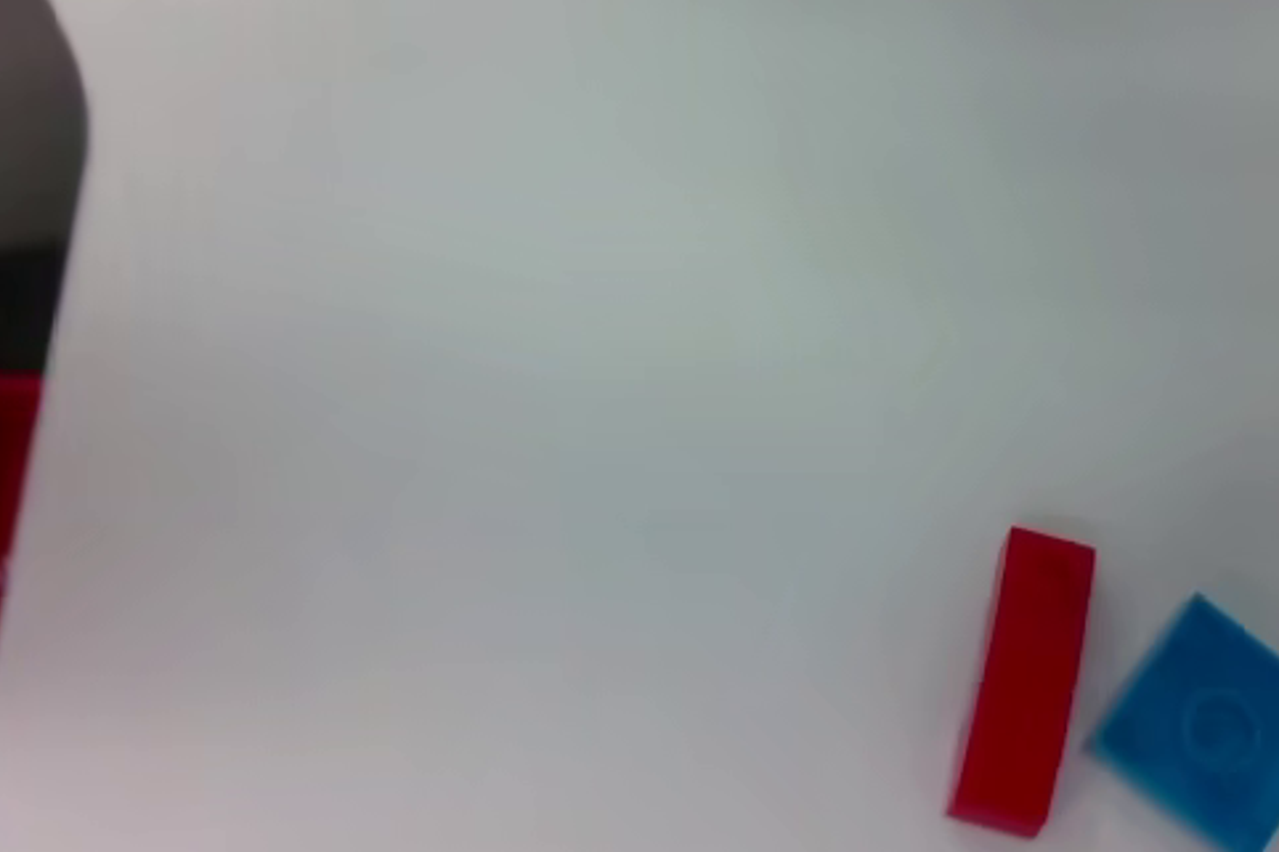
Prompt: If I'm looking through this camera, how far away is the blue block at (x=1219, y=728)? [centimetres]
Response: 27.7

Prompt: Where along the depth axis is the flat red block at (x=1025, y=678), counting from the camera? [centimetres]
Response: 27.8

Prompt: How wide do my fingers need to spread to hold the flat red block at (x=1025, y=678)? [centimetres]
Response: 1.6

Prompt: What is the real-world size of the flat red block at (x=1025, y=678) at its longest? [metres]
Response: 0.051

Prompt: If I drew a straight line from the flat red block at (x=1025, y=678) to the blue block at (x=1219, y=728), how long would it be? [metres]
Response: 0.034

